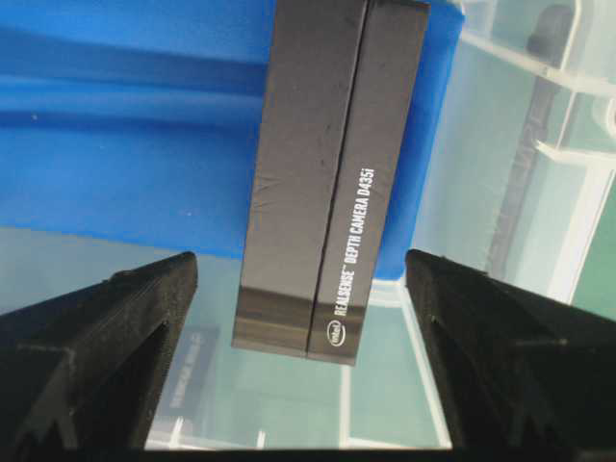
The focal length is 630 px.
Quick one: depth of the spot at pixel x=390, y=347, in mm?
306

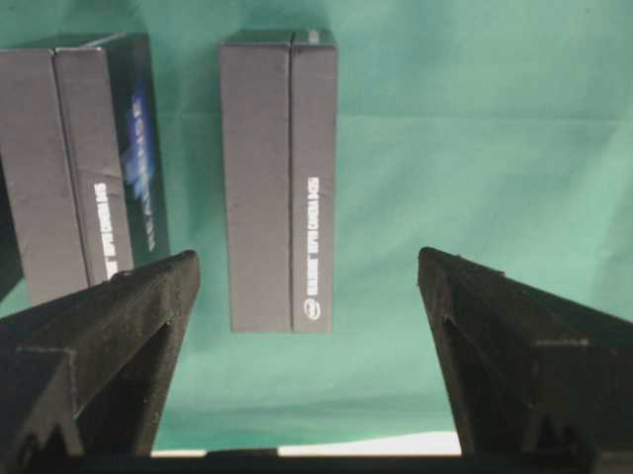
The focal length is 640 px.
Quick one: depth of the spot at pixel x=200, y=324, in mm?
425

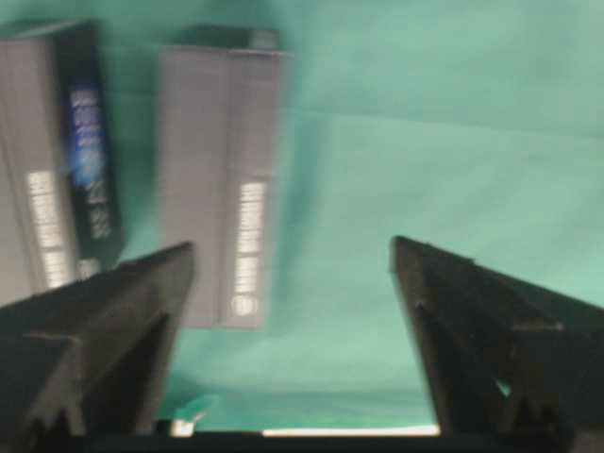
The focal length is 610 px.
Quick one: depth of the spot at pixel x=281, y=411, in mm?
456

